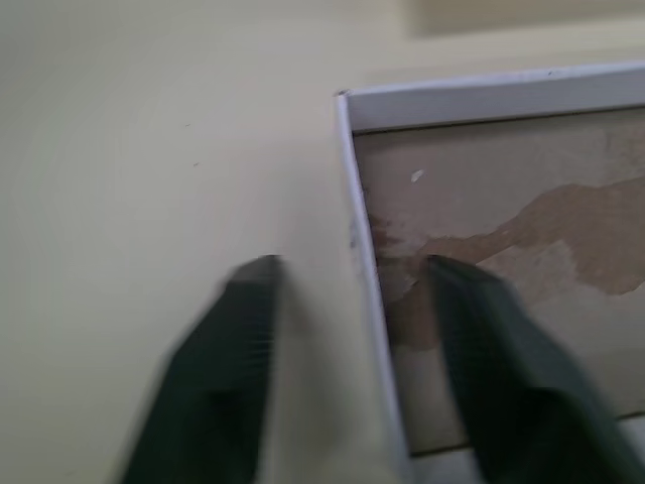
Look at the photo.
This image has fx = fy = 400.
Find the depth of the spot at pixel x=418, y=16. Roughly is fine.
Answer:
13 cm
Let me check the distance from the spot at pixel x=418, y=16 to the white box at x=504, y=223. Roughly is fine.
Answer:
8 cm
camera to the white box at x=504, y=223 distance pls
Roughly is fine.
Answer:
11 cm
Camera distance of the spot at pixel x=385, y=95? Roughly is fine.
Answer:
10 cm
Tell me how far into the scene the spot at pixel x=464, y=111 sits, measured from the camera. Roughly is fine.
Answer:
11 cm
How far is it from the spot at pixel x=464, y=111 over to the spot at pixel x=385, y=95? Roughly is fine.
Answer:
3 cm
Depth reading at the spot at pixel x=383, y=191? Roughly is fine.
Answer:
11 cm
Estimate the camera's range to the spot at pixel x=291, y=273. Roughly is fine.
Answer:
11 cm
